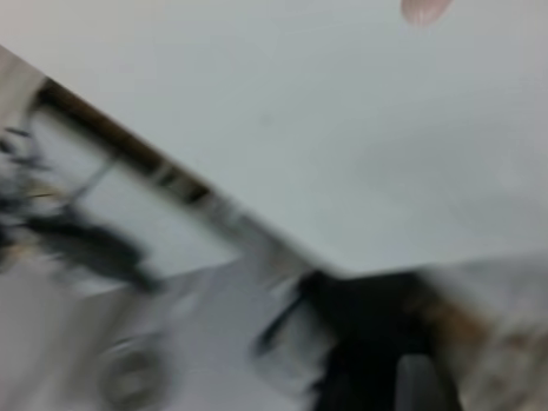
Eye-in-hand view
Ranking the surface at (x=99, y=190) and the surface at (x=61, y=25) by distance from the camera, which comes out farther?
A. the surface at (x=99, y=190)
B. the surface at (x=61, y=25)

A

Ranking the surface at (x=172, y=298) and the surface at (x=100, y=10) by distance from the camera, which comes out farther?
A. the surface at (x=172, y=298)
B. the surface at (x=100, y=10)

A

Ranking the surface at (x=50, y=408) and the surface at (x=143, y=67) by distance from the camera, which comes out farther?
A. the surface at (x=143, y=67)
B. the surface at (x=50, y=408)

B

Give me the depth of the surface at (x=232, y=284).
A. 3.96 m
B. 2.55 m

B

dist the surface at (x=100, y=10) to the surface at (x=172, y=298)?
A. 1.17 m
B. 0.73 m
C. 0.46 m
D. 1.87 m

D

